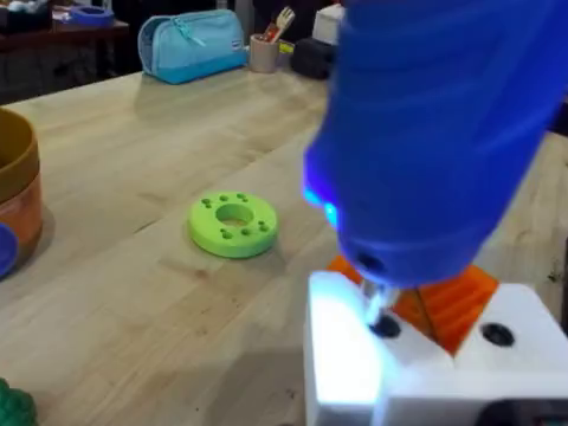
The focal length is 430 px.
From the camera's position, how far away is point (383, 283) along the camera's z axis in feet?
0.398

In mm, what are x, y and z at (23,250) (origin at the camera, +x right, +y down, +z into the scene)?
(-211, 30, 351)

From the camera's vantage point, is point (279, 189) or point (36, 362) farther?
point (279, 189)

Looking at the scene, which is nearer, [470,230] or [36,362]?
[470,230]

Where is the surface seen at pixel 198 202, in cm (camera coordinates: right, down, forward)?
(-8.6, -1.0, 43.4)

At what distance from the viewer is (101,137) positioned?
549 millimetres

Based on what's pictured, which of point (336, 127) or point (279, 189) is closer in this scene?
point (336, 127)

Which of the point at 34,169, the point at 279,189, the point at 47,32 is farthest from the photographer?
the point at 47,32

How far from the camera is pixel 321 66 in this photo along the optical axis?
0.851 m

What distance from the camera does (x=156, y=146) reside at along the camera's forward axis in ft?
1.820

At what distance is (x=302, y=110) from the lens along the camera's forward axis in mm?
729

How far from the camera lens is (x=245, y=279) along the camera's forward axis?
0.387m

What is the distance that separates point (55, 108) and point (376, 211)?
23.76 inches

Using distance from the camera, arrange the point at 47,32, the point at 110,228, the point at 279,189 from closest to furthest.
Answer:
the point at 110,228 → the point at 279,189 → the point at 47,32

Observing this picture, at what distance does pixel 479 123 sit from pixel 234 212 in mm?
366

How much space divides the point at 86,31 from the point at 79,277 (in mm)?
1098

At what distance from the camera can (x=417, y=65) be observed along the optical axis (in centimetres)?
8.9

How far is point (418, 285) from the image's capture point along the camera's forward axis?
12.0 cm

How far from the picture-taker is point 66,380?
0.286m

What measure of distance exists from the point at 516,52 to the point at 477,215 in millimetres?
42

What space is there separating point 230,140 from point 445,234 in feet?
1.682

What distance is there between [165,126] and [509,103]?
0.566 metres

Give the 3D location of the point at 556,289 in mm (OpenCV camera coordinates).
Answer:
(287, 80, 448)
